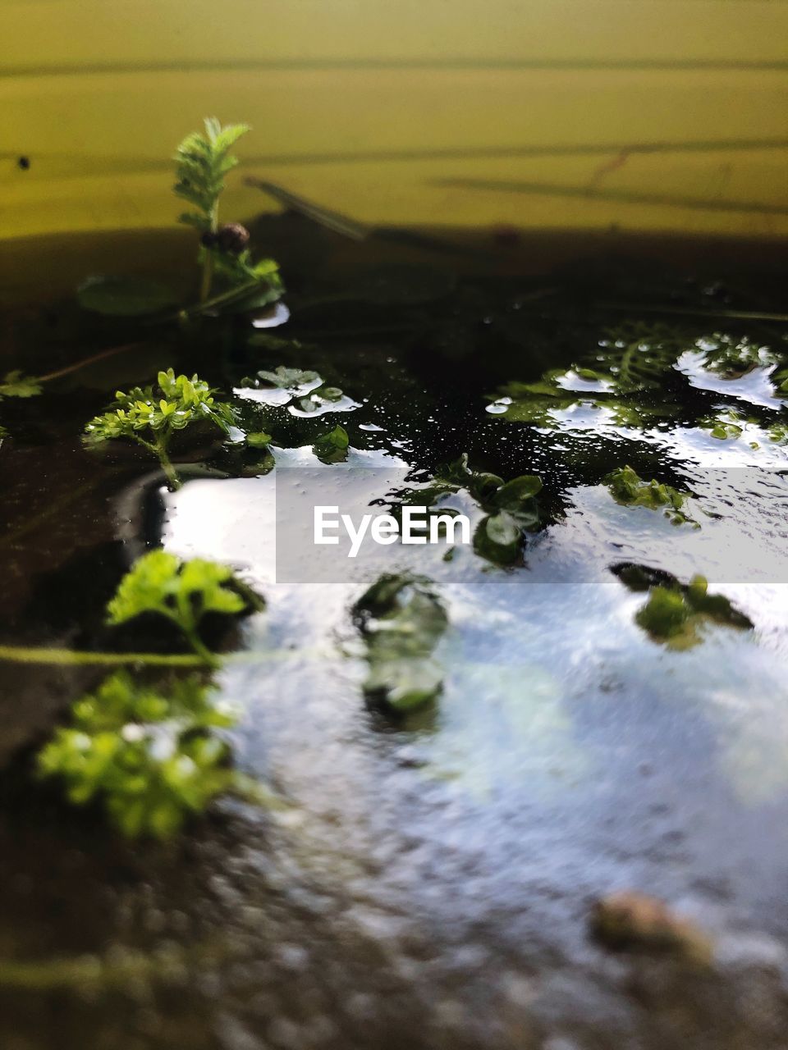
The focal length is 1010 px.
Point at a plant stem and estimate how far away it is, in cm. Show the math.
Pixel: (87, 361)
Endpoints: (38, 381), (139, 342)
Size in pixels = √((139 − 38)² + (381 − 342)²) = 108 px
Real size ≈ 2.7 cm
Distance = focal length × real size ÷ size in pixels = 1010 × 2.7 ÷ 108 = 25.2 cm
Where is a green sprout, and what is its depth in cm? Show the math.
Pixel: (213, 244)
Endpoints: (161, 319), (247, 128)
Size in pixels = √((247 − 161)² + (319 − 128)²) = 209 px
Real size ≈ 5.4 cm
Distance = focal length × real size ÷ size in pixels = 1010 × 5.4 ÷ 209 = 26.1 cm
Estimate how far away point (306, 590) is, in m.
0.185
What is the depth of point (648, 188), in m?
0.315
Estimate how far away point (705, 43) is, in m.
0.294
